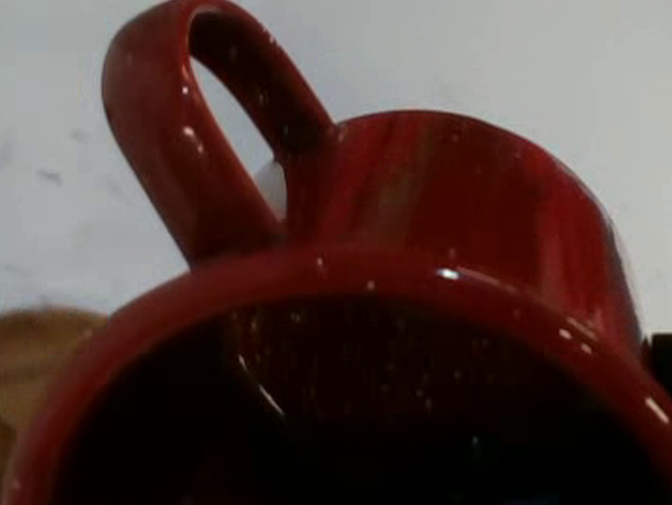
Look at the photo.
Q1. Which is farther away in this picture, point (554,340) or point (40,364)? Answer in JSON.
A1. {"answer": "point (40,364)"}

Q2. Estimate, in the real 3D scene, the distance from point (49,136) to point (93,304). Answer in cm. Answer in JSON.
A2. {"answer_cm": 9.3}

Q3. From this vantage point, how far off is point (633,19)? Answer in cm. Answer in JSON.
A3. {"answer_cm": 55.7}

